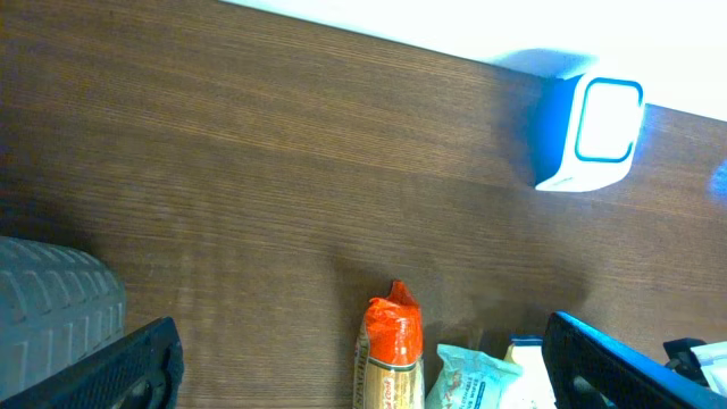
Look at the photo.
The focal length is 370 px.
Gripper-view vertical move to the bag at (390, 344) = Down
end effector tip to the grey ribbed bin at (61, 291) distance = 23.6cm
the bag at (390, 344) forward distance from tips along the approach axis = 17.2cm
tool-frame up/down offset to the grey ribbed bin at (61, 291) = Down: 7.9cm
